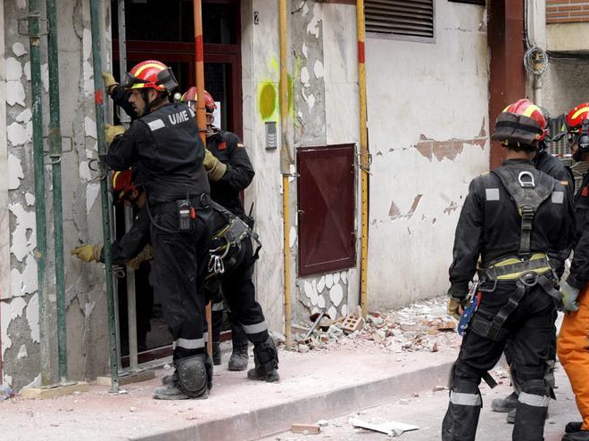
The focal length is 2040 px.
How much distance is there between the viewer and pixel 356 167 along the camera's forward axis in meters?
19.1

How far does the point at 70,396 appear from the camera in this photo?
1376 centimetres

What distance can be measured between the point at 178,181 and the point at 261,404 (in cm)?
160

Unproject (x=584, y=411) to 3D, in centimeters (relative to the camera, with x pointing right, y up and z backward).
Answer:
(180, -119, -1268)

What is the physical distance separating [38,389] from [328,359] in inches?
138

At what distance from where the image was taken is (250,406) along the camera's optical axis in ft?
44.3

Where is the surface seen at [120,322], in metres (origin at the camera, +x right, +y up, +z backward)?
(-1.30, -0.77, -15.34)

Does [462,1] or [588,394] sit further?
[462,1]

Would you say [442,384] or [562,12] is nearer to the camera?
[442,384]

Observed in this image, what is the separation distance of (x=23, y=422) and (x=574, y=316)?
3.50 m

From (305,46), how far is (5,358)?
5607mm

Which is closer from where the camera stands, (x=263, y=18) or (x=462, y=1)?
(x=263, y=18)

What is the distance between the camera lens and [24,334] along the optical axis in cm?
1368

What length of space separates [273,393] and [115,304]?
1294 millimetres

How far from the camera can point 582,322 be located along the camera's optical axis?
12.8 metres

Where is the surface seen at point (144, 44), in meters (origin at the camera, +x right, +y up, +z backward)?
(-1.14, 1.34, -15.56)

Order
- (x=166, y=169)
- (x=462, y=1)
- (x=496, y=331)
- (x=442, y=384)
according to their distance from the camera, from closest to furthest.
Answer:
(x=496, y=331) → (x=166, y=169) → (x=442, y=384) → (x=462, y=1)

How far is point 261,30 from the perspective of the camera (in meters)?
17.1

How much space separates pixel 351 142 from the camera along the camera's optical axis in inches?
749

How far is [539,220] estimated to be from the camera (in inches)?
451

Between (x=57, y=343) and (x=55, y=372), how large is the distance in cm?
29

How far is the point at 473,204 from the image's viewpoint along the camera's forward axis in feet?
37.4

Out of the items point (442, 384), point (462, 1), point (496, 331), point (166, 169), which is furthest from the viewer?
point (462, 1)
